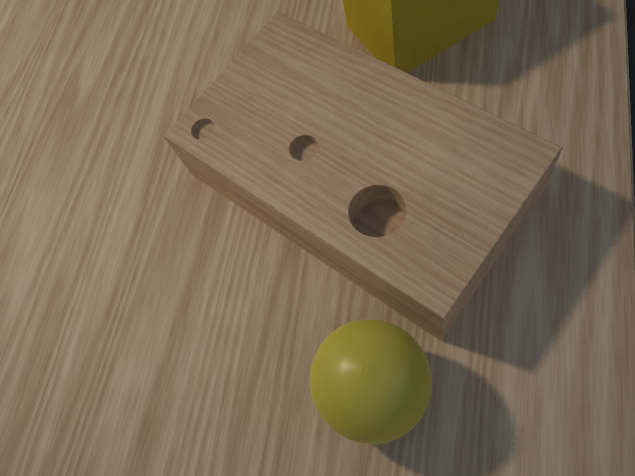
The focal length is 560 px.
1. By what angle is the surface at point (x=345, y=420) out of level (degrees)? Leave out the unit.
52
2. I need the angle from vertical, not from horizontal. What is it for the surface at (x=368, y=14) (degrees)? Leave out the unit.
0
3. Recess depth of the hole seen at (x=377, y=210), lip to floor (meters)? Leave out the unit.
0.019
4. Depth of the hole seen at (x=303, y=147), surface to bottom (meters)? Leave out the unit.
0.007
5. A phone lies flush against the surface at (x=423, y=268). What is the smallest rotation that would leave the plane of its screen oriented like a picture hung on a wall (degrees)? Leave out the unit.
90
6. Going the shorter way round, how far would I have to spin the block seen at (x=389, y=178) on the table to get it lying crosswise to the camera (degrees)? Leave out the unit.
38
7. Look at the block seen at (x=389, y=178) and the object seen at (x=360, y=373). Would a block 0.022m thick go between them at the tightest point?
no
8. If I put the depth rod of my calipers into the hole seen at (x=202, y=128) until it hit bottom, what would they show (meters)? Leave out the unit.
0.004
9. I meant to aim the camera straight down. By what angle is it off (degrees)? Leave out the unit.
25
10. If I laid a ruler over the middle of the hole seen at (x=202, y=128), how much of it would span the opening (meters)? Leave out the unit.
0.015
